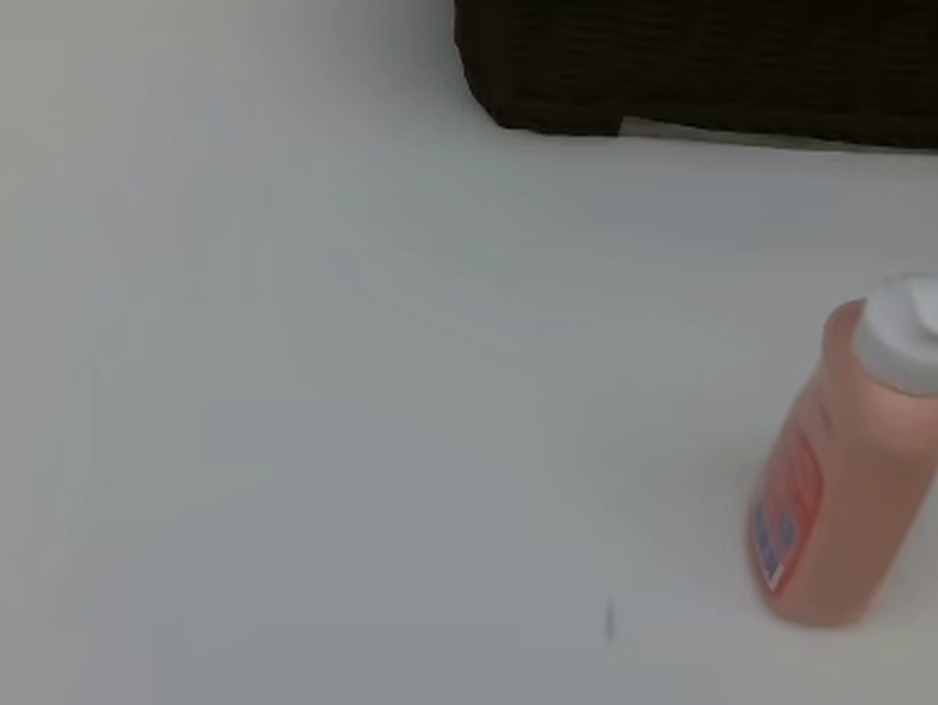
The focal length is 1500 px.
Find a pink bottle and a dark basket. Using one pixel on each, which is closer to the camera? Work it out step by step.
Pink bottle: at (859, 460), depth ~ 35.0 cm
Dark basket: at (787, 1), depth ~ 46.3 cm
Compare the depths: 35.0 < 46.3
Answer: pink bottle
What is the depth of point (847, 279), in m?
0.494
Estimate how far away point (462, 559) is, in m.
0.424
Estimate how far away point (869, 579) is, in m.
0.391
